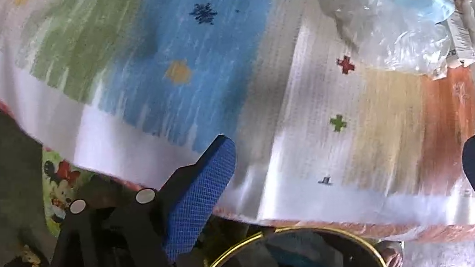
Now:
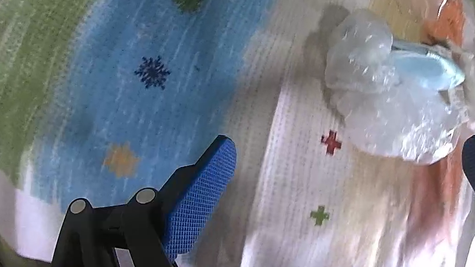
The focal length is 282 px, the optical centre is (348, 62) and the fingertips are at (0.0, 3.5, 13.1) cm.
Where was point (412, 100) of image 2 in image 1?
[405, 20]
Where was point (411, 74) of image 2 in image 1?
[408, 8]
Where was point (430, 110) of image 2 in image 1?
[419, 26]
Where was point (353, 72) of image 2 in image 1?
out of view
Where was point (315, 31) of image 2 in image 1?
out of view
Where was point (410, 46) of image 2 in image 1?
out of view
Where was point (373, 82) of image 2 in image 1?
[370, 5]
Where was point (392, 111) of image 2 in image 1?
[390, 29]
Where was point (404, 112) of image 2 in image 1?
[399, 29]
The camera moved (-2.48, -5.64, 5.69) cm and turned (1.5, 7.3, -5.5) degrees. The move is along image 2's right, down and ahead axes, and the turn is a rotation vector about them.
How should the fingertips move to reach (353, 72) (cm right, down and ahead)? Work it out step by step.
Match in image 1: out of view, so can't triangulate
Estimated depth: about 18.6 cm
Right of the camera = (x - centre x) * depth / focal length = (353 - 348) * 18.6 / 282 = 0.3 cm
Down from the camera = (y - centre y) * depth / focal length = (72 - 62) * 18.6 / 282 = 0.7 cm
From the fingertips = (right, down, depth) - fingertips = (0.3, 0.7, 18.6) - (0.0, 3.5, 13.1) = (0.3, -2.8, 5.5) cm
Would closing now pinch that exact spot? no
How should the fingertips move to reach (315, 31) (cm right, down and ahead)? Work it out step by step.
Match in image 1: out of view, so can't triangulate
Estimated depth: about 24.4 cm
Right of the camera = (x - centre x) * depth / focal length = (315 - 348) * 24.4 / 282 = -2.9 cm
Down from the camera = (y - centre y) * depth / focal length = (31 - 62) * 24.4 / 282 = -2.7 cm
From the fingertips = (right, down, depth) - fingertips = (-2.9, -2.7, 24.4) - (0.0, 3.5, 13.1) = (-2.9, -6.2, 11.3) cm
Would closing now pinch that exact spot? no
